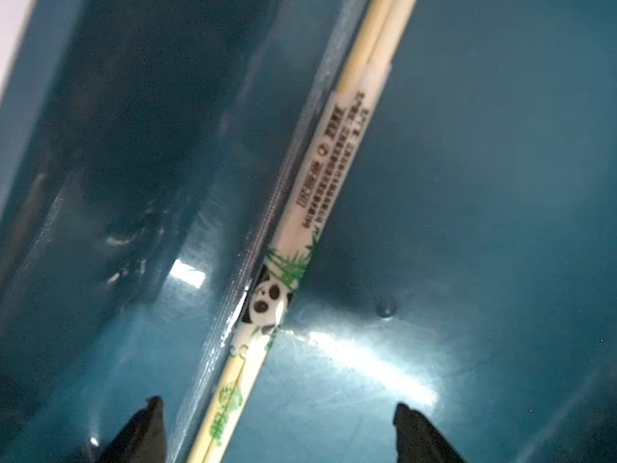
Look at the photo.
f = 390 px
Query: After a 20 millimetres push forward along its pointing axis, is the end effector still shy of the teal storage box seen at [562, 172]? Answer yes or no.
Result: yes
Query: From the camera's perspective on the wrist, up or down to point at the teal storage box seen at [562, 172]?
Result: up
Query: From the wrist camera, does the teal storage box seen at [562, 172] show up left or right of the gripper?
Result: right
